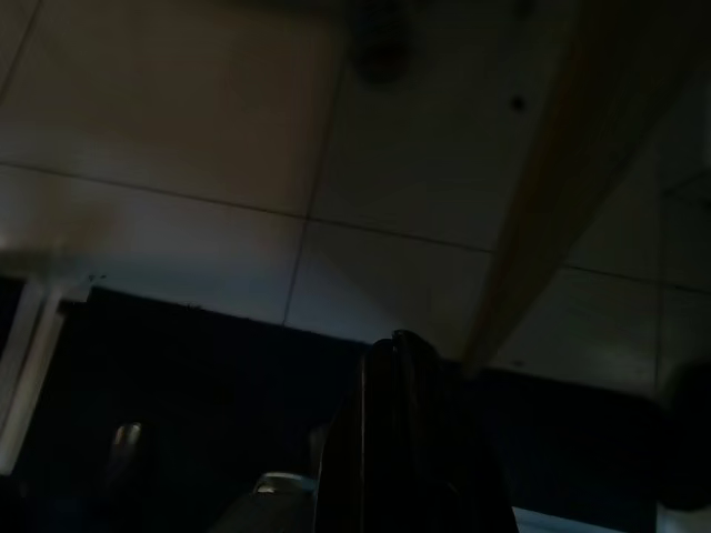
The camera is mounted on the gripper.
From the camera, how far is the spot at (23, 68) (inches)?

31.8 inches

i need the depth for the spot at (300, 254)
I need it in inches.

26.6 inches

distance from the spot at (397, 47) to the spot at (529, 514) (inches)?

29.6 inches

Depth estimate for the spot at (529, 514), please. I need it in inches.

22.5 inches

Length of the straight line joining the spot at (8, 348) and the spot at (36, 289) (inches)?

3.6 inches

